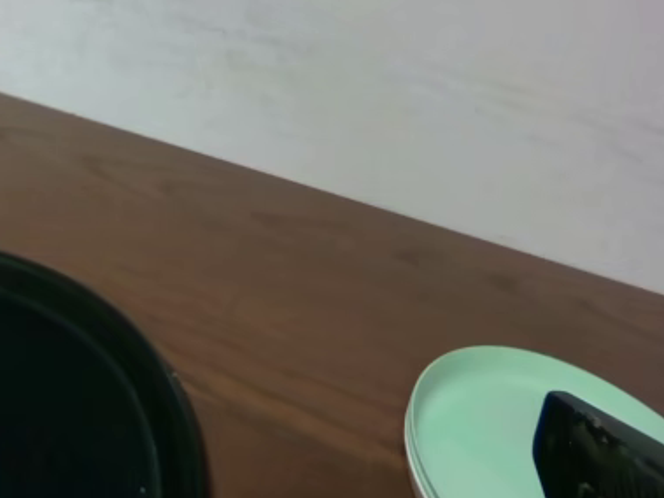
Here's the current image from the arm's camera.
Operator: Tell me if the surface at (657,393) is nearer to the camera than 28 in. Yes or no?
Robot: yes
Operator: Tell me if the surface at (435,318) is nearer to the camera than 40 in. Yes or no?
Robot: yes
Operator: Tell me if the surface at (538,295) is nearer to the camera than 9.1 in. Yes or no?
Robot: no
